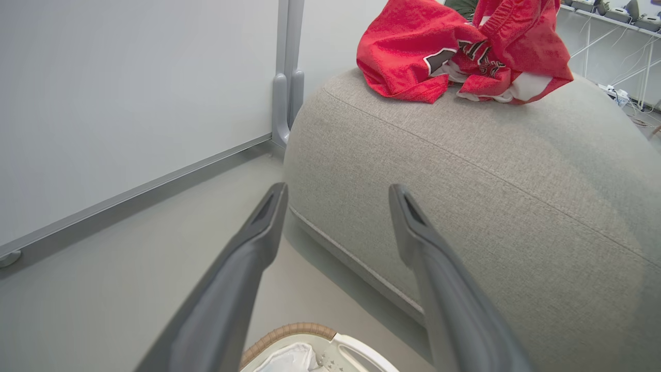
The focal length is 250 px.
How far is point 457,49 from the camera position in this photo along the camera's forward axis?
0.306 m

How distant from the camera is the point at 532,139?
0.279 metres

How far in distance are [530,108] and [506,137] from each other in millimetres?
100

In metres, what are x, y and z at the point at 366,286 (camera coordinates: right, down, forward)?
(0.067, 0.209, 0.478)

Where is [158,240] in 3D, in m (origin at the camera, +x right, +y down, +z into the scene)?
(-0.333, 0.121, 0.469)

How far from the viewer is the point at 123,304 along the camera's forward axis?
37.7 cm

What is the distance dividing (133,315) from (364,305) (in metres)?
0.376

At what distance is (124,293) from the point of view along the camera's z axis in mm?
390

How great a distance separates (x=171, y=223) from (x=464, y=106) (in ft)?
1.844

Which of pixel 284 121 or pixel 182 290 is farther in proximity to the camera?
pixel 284 121

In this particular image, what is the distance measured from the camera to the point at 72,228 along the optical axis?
448mm

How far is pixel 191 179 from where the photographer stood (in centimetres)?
60.1

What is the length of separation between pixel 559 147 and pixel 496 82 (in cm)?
10.2

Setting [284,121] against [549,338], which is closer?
[549,338]

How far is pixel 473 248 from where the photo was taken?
26.3cm

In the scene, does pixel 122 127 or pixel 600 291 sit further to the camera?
pixel 122 127

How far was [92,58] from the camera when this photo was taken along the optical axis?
32.1 centimetres

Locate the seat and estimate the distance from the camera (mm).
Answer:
(464, 181), 263 mm

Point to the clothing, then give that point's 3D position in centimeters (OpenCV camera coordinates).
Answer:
[407,57], at (9.5, -15.0, 31.1)
